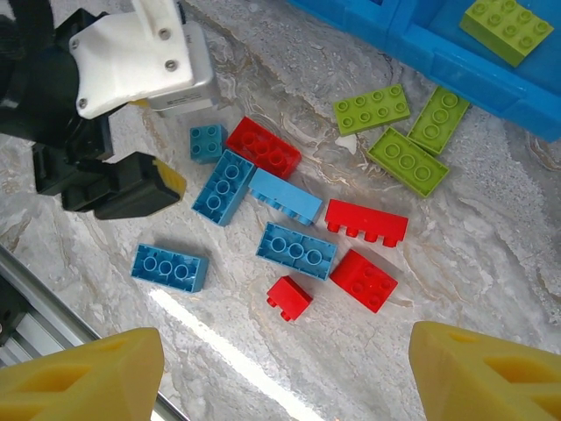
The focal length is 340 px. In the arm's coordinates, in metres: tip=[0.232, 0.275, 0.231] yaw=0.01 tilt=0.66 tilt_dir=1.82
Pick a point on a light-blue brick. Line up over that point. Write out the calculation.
Light-blue brick: pixel (301, 205)
Going straight down, the gripper lands at: (329, 297)
Error right in the picture ≈ -0.017 m
Error up in the picture ≈ 0.076 m
Picture right, in the arm's axes = (cos(yaw), sin(yaw)) = (cos(0.01), sin(0.01)) = (1.000, 0.010)
Picture up, in the arm's axes = (-sin(yaw), cos(yaw)) = (-0.010, 1.000)
Move = error right × picture right + error up × picture up = -0.017 × (1.000, 0.010) + 0.076 × (-0.010, 1.000) = (-0.018, 0.076) m
Target = tip + move = (0.232, 0.275) + (-0.018, 0.076) = (0.214, 0.351) m
Length of the move = √((-0.018)² + 0.076²) = 0.078 m
Already lined up (within 0.02 m)? 0.078 ≥ 0.02, so no
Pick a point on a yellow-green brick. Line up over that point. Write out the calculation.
Yellow-green brick: pixel (371, 110)
Going straight down, the gripper lands at: (329, 297)
Error right in the picture ≈ 0.047 m
Error up in the picture ≈ 0.166 m
Picture right, in the arm's axes = (cos(yaw), sin(yaw)) = (cos(0.01), sin(0.01)) = (1.000, 0.010)
Picture up, in the arm's axes = (-sin(yaw), cos(yaw)) = (-0.010, 1.000)
Move = error right × picture right + error up × picture up = 0.047 × (1.000, 0.010) + 0.166 × (-0.010, 1.000) = (0.045, 0.166) m
Target = tip + move = (0.232, 0.275) + (0.045, 0.166) = (0.277, 0.441) m
Length of the move = √(0.045² + 0.166²) = 0.172 m
Already lined up (within 0.02 m)? 0.172 ≥ 0.02, so no
